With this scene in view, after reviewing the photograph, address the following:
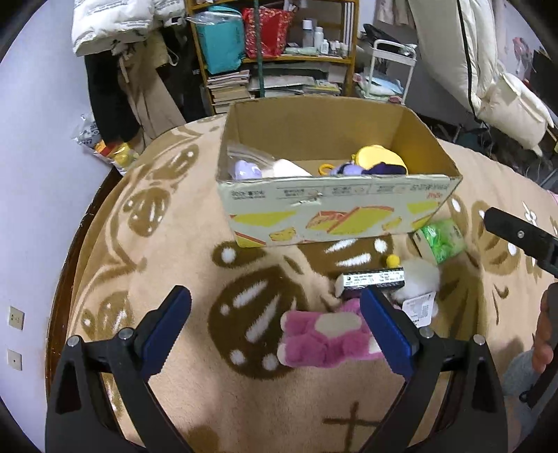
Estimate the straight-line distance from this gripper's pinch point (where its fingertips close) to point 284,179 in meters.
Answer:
0.072

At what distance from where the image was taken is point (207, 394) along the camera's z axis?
0.538 feet

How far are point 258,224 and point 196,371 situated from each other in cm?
17.0

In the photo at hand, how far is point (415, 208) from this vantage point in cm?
19.8

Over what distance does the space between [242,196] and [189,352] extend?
0.569 ft

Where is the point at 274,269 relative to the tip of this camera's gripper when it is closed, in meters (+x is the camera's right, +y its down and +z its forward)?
(-0.001, 0.012, 0.104)

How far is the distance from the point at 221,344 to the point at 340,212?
0.178m

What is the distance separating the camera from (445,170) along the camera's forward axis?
0.598 feet

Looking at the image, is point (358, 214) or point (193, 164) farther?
point (193, 164)

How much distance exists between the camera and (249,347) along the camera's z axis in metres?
0.193

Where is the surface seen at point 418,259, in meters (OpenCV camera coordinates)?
(0.159, 0.036, 0.200)

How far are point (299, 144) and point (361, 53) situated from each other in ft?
2.739

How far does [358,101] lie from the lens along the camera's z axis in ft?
0.754

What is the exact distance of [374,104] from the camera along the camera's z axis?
231 millimetres

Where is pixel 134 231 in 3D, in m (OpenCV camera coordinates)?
(-0.219, 0.007, 0.282)

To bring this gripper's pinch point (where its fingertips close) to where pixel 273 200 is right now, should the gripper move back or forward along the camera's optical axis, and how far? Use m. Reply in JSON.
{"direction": "forward", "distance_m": 0.040}

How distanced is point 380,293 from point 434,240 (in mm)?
188

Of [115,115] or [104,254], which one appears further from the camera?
[115,115]

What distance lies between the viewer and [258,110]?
0.237m

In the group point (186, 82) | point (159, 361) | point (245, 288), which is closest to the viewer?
point (159, 361)

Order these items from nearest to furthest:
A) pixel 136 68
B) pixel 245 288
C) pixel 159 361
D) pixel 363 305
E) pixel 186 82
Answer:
pixel 159 361 < pixel 363 305 < pixel 245 288 < pixel 136 68 < pixel 186 82

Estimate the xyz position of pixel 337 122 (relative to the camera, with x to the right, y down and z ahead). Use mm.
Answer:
(83, -142, 257)

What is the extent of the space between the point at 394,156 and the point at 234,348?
0.315 meters

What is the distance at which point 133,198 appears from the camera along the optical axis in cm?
32.2

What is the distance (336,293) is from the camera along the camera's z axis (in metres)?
0.215

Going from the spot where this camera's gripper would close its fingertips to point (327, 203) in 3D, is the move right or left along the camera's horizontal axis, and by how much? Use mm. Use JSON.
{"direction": "right", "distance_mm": 44}
